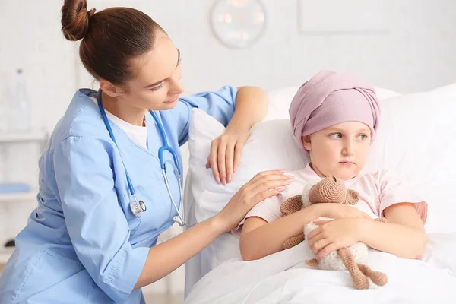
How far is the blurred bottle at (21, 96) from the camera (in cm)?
308.8
